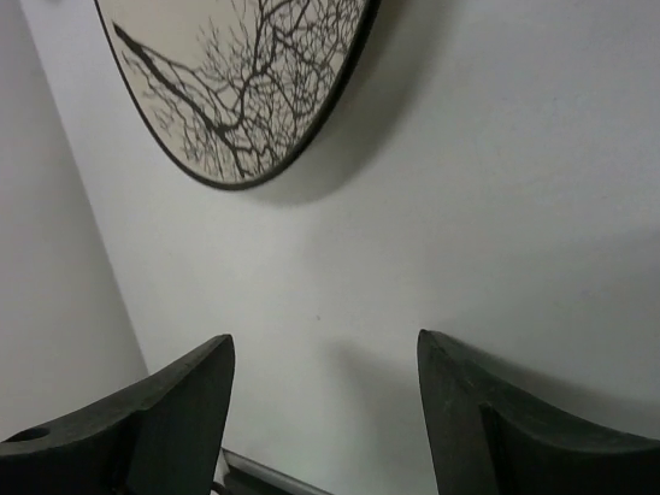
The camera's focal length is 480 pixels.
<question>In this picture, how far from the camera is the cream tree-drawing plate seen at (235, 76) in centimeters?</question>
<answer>about 17.3cm</answer>
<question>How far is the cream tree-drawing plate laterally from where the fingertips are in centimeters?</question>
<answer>left by 3.4cm</answer>
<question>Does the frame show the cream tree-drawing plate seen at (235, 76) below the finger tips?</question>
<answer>no</answer>
